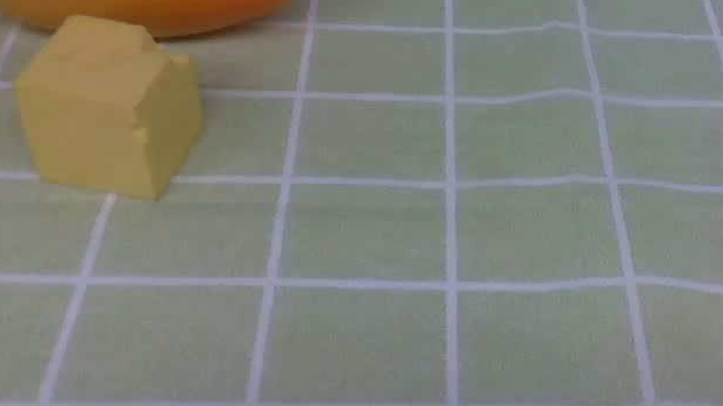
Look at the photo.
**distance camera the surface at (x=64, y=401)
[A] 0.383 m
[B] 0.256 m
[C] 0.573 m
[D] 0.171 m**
B

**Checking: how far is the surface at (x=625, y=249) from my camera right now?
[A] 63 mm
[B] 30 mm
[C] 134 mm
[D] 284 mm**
D

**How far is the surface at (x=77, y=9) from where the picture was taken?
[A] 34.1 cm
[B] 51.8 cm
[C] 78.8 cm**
A

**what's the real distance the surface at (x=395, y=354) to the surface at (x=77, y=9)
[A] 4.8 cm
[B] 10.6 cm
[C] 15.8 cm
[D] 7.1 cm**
C

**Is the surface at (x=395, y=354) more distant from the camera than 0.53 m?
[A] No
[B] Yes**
A

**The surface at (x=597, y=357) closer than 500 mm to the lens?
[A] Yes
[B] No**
A

